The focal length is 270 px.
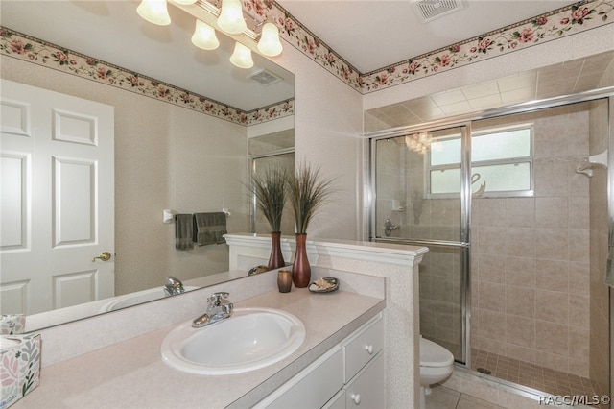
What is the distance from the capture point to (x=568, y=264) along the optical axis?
213cm

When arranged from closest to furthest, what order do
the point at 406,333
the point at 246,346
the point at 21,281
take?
the point at 21,281 < the point at 246,346 < the point at 406,333

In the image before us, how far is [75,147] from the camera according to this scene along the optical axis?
83 centimetres

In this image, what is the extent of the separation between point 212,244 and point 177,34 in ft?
2.92

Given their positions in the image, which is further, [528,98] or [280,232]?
[528,98]

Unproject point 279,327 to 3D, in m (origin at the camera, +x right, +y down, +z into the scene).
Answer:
(-0.11, 0.48, 1.05)

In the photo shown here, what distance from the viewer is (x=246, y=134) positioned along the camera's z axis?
1365 millimetres

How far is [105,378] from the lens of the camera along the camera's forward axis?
687 mm

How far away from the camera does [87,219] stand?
0.87 meters

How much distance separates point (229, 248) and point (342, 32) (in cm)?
151

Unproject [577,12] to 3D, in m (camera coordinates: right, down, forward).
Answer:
(1.48, -1.05, 1.49)

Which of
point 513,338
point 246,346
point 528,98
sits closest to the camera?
point 246,346

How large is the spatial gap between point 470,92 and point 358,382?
1.91 m

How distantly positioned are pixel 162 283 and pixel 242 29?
3.65ft

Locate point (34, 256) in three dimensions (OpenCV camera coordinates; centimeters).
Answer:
(-77, 15, 76)

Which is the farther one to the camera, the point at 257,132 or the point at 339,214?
the point at 339,214

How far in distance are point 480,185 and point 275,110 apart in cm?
210

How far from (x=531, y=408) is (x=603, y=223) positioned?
4.06 ft

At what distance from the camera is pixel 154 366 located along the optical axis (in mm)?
737

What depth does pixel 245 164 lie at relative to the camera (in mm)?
1357

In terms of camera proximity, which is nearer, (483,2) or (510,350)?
(483,2)

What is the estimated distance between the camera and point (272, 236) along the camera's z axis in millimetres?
1473

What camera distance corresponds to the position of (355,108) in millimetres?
2199
